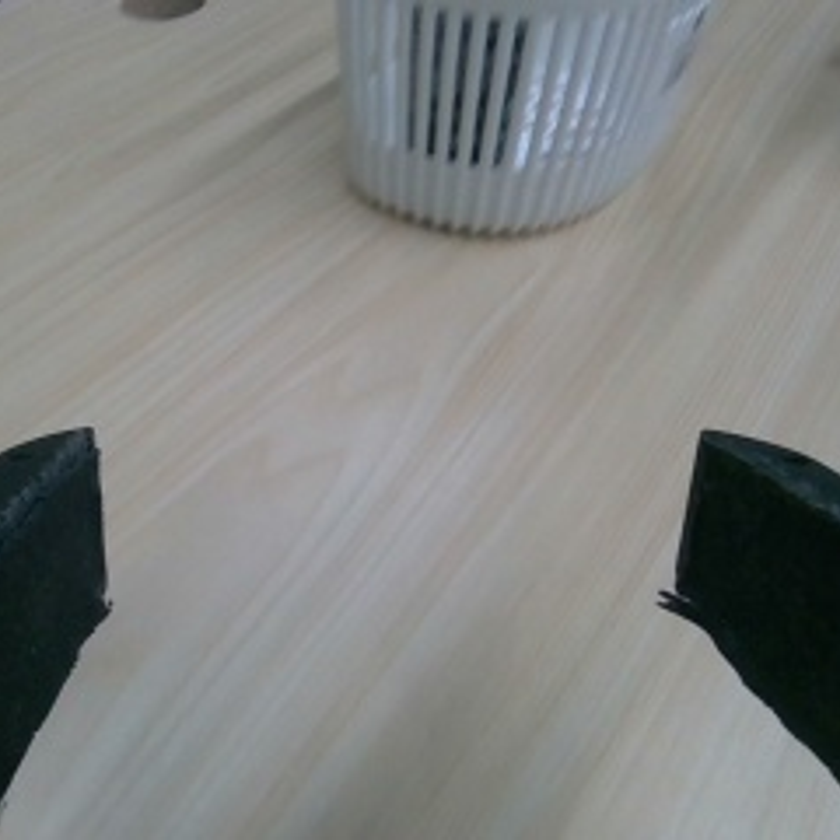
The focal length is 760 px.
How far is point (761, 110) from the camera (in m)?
0.351
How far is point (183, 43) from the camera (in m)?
0.404
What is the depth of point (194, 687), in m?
0.182
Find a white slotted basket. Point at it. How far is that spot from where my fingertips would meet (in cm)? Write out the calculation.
Where the fingertips would meet: pixel (390, 470), depth ~ 11.4 cm
White slotted basket: pixel (512, 96), depth ~ 24.2 cm
Ahead = object depth - fingertip depth = 24.2 - 11.4 = 12.8 cm
Right of the fingertips ~ 5.0 cm
Down from the fingertips ~ -11.1 cm
Straight-line distance = sqrt(ahead**2 + right**2 + down**2) = sqrt(12.8**2 + 5.0**2 + (-11.1)**2) = 17.7 cm
